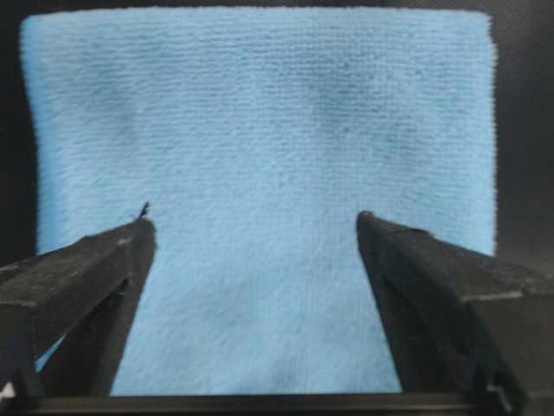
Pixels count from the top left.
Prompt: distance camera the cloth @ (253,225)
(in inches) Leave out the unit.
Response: 6.9

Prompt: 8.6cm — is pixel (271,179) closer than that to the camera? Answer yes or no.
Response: no

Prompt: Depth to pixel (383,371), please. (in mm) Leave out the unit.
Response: 184

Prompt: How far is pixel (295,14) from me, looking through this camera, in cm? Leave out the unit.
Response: 15.9

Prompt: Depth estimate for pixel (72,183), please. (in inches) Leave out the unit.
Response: 6.8

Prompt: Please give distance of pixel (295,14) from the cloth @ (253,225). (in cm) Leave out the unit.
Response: 6.5

